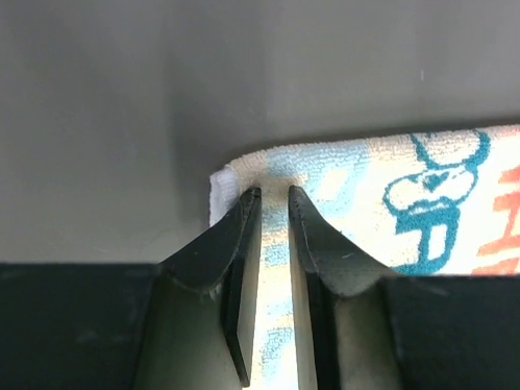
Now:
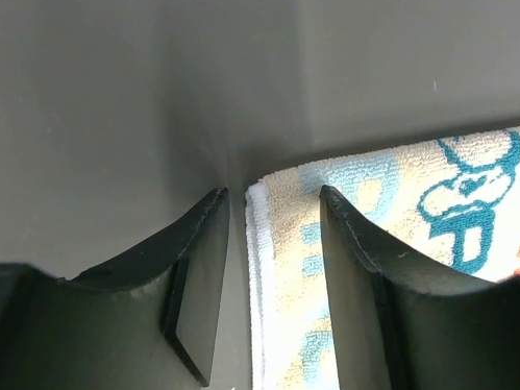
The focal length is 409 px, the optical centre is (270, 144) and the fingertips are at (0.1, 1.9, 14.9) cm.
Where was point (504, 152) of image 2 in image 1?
[472, 153]
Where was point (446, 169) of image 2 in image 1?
[414, 165]
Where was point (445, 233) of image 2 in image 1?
[412, 229]
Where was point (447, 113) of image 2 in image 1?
[428, 108]
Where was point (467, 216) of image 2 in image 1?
[434, 213]
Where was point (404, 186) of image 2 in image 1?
[371, 177]
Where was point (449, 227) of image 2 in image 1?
[417, 224]
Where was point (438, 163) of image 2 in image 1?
[408, 159]
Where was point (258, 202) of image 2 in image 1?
[224, 187]
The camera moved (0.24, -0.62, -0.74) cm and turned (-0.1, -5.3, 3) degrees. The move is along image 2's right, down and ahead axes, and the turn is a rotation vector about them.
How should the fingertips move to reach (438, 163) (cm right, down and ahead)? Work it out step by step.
Same point in image 1: (408, 159)
Lens distortion: small
Without the rotation = (408, 159) rotated by (0.1, 5.3, -3) degrees = (452, 150)
Disparity in x = 452 - 438 = 14 px
Pixels from centre = 452 - 270 = 182 px
Depth = (focal length * move right - pixels from centre * move ahead) / disparity = (409 * 0.24 - 182 * (-0.74)) / 14 = (98.16 - (-134.68)) / 14 = 232.84 / 14 = 16.6 cm
Right of the camera = (x - centre x) * depth / focal length = (438 - 270) * 16.6 / 409 = 6.8 cm
Down from the camera = (y - centre y) * depth / focal length = (163 - 144) * 16.6 / 409 = 0.8 cm
Offset = (right, down, depth) - fingertips = (6.8, 0.8, 16.6) - (0.1, 1.9, 14.9) = (6.7, -1.1, 1.7) cm
If I closed now, would that point be between the fingertips? no
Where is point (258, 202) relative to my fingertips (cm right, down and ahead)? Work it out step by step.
Same point in image 1: (224, 187)
Lens distortion: small
Without the rotation = (224, 187) rotated by (0.1, 5.3, -3) degrees = (264, 187)
Disparity in y = 187 - 202 = -15 px
Pixels from centre = 187 - 144 = 43 px
Depth = (focal length * move down - pixels from centre * move ahead) / disparity = (409 * (-0.62) - 43 * (-0.74)) / (-15) = (-253.58 - (-31.82)) / (-15) = -221.76 / (-15) = 14.8 cm
Right of the camera = (x - centre x) * depth / focal length = (258 - 270) * 14.8 / 409 = -0.4 cm
Down from the camera = (y - centre y) * depth / focal length = (202 - 144) * 14.8 / 409 = 2.1 cm
Offset = (right, down, depth) - fingertips = (-0.4, 2.1, 14.8) - (0.1, 1.9, 14.9) = (-0.5, 0.2, -0.1) cm
If I closed now, would that point be between the fingertips? yes
